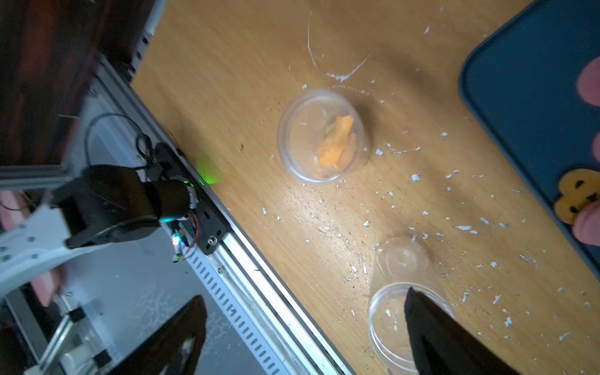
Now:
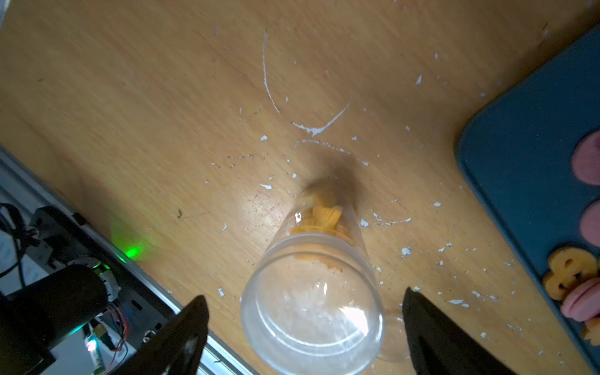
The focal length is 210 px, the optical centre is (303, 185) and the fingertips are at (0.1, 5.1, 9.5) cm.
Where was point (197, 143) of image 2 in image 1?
[258, 94]
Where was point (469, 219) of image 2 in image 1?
[475, 147]
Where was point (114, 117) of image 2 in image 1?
[209, 80]
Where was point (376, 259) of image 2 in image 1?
[388, 184]
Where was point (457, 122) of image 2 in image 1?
[460, 60]
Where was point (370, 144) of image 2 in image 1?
[386, 85]
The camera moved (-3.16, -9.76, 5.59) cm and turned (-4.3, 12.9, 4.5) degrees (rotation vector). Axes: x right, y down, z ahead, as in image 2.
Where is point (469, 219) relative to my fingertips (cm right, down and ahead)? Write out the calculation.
Match in image 1: (475, 147)
Lens distortion: small
Without the rotation = (475, 147) rotated by (4.3, -12.9, -4.5) degrees = (406, 127)
Parallax in y = 127 - 219 = -92 px
Pixels from centre = 127 - 185 = -58 px
Depth = (focal length * move down - pixels from centre * move ahead) / parallax = (210 * (-9.76) - (-58) * 5.59) / (-92) = (-2049.6 - (-324.22)) / (-92) = -1725.38 / (-92) = 18.8 cm
Right of the camera ≈ 14.8 cm
Down from the camera ≈ 2.8 cm
Offset = (right, down, depth) - fingertips = (14.8, 2.8, 18.8) - (0.1, 5.1, 9.5) = (14.7, -2.3, 9.3) cm
If I closed now, would that point be between the fingertips? no
